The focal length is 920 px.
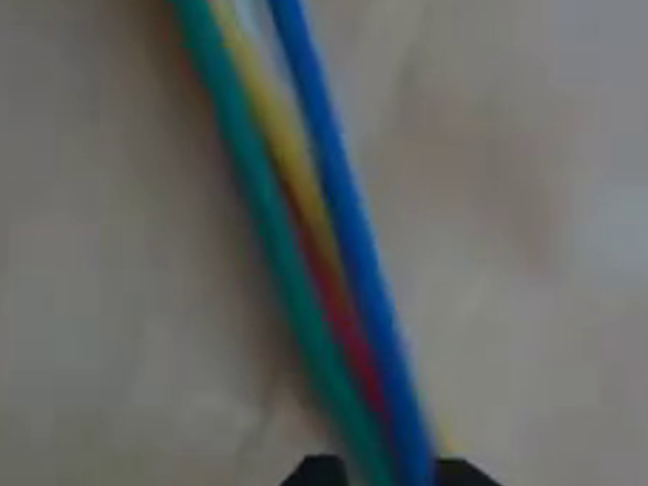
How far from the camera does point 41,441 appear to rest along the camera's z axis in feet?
0.40

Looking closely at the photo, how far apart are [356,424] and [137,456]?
0.03m

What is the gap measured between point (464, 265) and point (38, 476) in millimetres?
78

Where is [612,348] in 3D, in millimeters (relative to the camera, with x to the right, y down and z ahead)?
(54, 20, 173)

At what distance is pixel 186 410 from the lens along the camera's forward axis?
0.432 ft

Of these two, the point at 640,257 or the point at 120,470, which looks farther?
the point at 640,257

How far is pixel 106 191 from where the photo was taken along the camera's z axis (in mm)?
131

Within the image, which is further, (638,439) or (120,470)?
(638,439)

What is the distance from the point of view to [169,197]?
13.5 cm

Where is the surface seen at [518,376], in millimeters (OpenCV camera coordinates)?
(34, 23, 161)

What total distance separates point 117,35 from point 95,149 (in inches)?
0.68

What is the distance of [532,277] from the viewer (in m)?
0.17

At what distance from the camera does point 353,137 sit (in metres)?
0.15

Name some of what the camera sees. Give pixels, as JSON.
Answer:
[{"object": "cables", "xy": [268, 132]}]

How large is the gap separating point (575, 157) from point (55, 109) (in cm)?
9.6

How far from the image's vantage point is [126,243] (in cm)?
13.1

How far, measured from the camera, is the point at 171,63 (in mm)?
139
